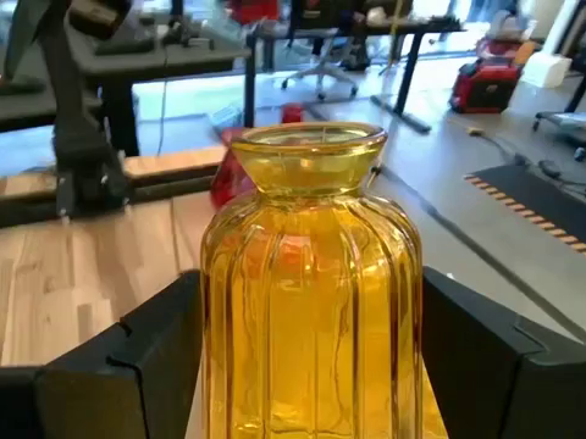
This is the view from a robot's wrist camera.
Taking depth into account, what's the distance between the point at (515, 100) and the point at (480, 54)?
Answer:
54 cm.
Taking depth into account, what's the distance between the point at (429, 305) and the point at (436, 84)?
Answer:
421 cm.
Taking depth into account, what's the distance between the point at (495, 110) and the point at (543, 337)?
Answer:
397 cm.
